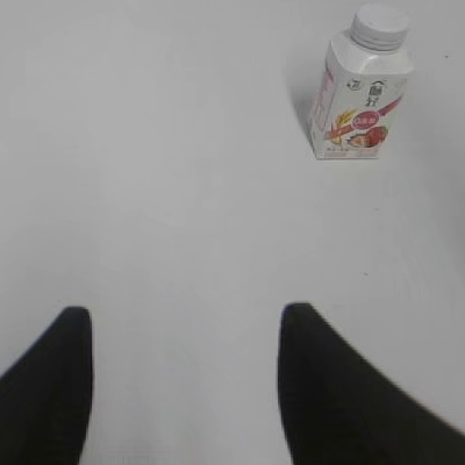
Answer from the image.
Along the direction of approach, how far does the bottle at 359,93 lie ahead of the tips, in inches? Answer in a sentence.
The along-axis distance from the fingertips to the bottle at 359,93 works out to 12.7 in.
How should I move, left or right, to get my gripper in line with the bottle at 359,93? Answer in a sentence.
The side of the gripper that the bottle at 359,93 is on is the right.
